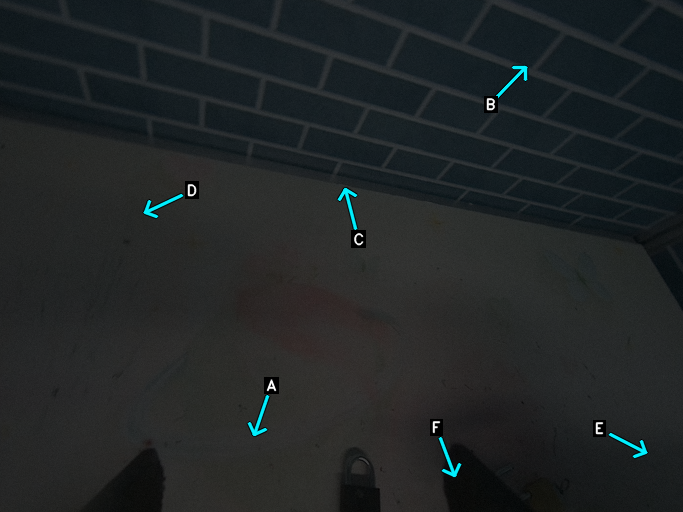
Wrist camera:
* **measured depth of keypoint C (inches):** 17.7
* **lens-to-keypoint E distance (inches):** 16.8
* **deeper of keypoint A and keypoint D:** keypoint D
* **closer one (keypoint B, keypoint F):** keypoint F
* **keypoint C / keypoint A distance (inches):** 11.9
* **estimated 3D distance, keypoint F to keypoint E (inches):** 19.6
